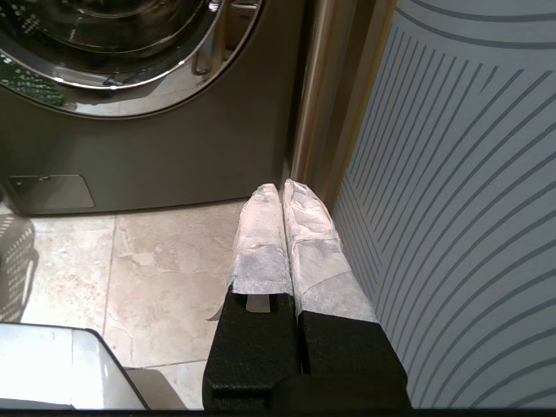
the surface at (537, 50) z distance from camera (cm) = 17.3
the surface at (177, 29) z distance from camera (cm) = 60.9
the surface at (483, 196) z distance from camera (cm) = 21.5
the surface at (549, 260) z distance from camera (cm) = 17.7
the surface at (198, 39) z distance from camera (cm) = 62.0
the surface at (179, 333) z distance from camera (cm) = 73.3
